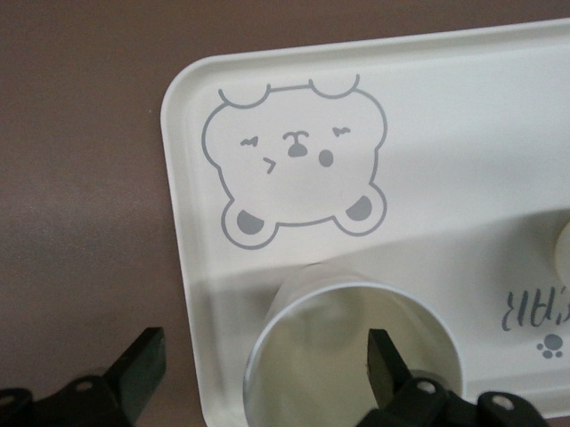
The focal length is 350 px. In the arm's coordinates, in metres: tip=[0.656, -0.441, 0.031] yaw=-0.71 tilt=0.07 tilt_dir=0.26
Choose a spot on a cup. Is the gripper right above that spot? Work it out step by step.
Cup: pixel (305, 378)
Going straight down, the gripper lands at: (266, 347)
Error right in the picture ≈ 0.021 m
Error up in the picture ≈ -0.026 m
Picture right, in the arm's axes = (cos(yaw), sin(yaw)) = (cos(-0.71), sin(-0.71)) = (0.758, -0.652)
Picture up, in the arm's axes = (-sin(yaw), cos(yaw)) = (0.652, 0.758)
Move = error right * picture right + error up * picture up = 0.021 * (0.758, -0.652) + (-0.026) * (0.652, 0.758) = (-0.001, -0.033) m
New position = tip + move = (0.656, -0.441) + (-0.001, -0.033) = (0.655, -0.474) m
Distance to move = sqrt((-0.001)^2 + (-0.033)^2) = 0.033 m
Lined up (within 0.02 m)? 0.033 >= 0.02, so no
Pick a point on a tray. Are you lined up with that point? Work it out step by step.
Tray: pixel (403, 160)
Going straight down, the gripper lands at: (266, 347)
Error right in the picture ≈ 0.079 m
Error up in the picture ≈ 0.093 m
Picture right, in the arm's axes = (cos(yaw), sin(yaw)) = (cos(-0.71), sin(-0.71)) = (0.758, -0.652)
Picture up, in the arm's axes = (-sin(yaw), cos(yaw)) = (0.652, 0.758)
Move = error right * picture right + error up * picture up = 0.079 * (0.758, -0.652) + 0.093 * (0.652, 0.758) = (0.121, 0.019) m
New position = tip + move = (0.656, -0.441) + (0.121, 0.019) = (0.777, -0.422) m
Distance to move = sqrt(0.121^2 + 0.019^2) = 0.122 m
Lined up (within 0.02 m)? 0.122 >= 0.02, so no
